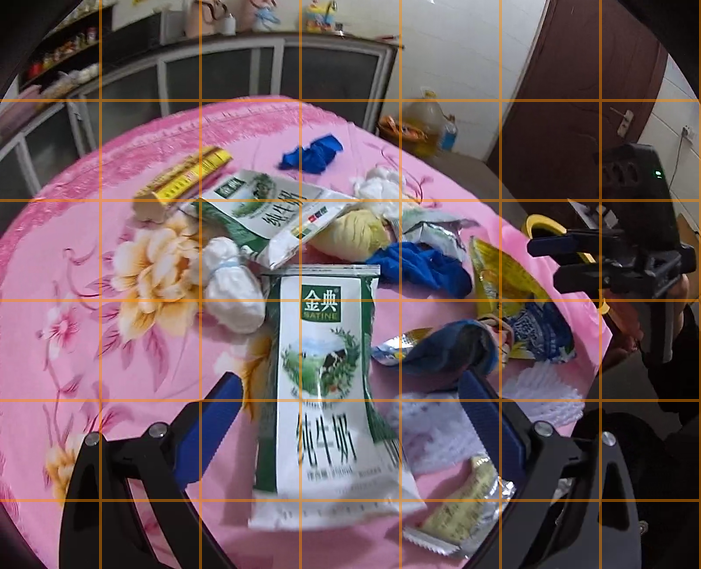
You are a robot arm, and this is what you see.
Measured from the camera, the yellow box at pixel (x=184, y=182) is 215 mm away.
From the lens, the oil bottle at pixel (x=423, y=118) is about 1432 mm away.
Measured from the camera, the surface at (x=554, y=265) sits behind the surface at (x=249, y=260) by 120 mm.
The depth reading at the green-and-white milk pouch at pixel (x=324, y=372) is 146 mm.
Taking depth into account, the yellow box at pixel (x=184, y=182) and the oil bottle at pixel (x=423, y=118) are 1736 mm apart.
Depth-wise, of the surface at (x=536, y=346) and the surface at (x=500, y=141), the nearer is the surface at (x=536, y=346).
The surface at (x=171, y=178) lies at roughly 207 mm from the camera.
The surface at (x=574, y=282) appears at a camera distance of 132 mm.
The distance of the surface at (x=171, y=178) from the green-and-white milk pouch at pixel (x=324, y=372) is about 239 mm.
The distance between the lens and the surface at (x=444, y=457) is 119 mm.
